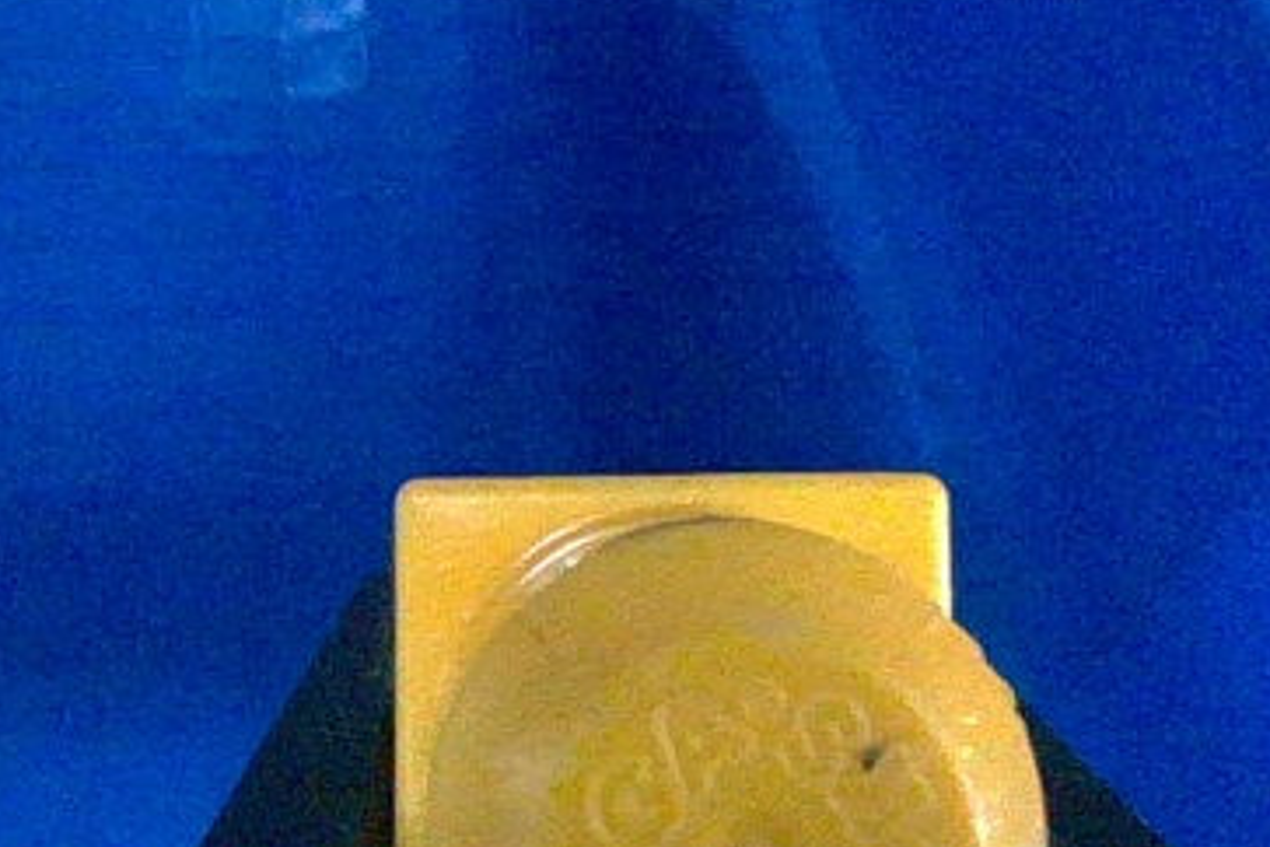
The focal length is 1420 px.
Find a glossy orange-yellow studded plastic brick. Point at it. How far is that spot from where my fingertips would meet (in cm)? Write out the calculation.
Where the fingertips would meet: at (625, 636), depth: about 10.0 cm
Glossy orange-yellow studded plastic brick: at (694, 789), depth: about 6.3 cm
Forward = object depth - fingertip depth = 6.3 - 10.0 = -3.7 cm
Right of the fingertips: about 0.0 cm
Down from the fingertips: about -0.2 cm
Total distance = sqrt(forward^2 + right^2 + down^2) = sqrt((-3.7)^2 + 0.0^2 + (-0.2)^2) = 3.7 cm
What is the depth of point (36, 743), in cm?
32.1
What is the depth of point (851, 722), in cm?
6.2
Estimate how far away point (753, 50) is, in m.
0.47
